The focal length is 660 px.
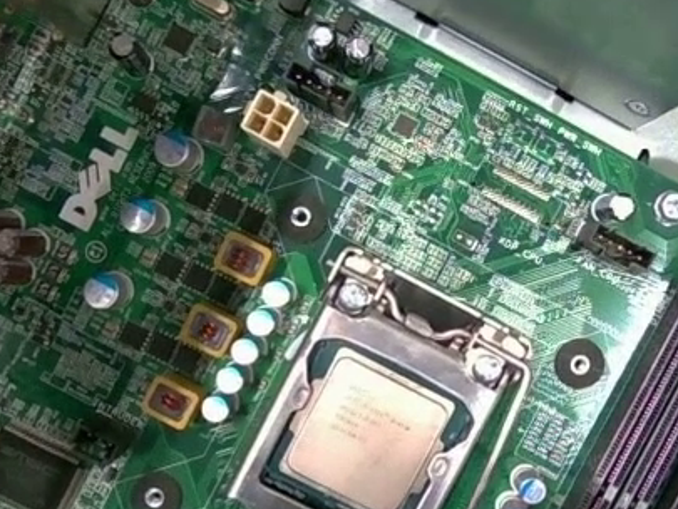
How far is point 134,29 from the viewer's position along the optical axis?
0.16 meters

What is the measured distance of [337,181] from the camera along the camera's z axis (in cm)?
16.0

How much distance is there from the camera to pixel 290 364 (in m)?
0.16

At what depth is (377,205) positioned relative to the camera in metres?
0.16

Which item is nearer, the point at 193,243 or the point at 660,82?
the point at 660,82

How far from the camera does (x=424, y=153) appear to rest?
0.16 m

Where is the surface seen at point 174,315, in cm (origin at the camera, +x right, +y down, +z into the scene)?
(-3.8, 1.5, 16.1)

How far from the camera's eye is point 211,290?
0.16 m

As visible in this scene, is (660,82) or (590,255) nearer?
(660,82)

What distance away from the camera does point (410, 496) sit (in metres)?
0.15

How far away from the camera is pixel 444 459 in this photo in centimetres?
15.1

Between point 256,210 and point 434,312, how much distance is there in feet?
0.16

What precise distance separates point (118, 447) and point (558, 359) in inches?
4.22

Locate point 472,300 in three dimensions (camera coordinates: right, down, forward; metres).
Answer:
(0.032, 0.011, 0.157)

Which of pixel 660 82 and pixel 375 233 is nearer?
pixel 660 82

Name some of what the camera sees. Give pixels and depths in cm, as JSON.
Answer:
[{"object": "green motherboard", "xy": [404, 129], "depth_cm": 15.9}, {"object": "small square silvery-beige metal-topped cpu", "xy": [372, 434], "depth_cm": 15.1}, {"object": "metal-framed socket", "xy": [267, 462], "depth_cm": 15.3}]

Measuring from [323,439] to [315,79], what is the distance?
0.270 feet

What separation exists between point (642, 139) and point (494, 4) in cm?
5.5
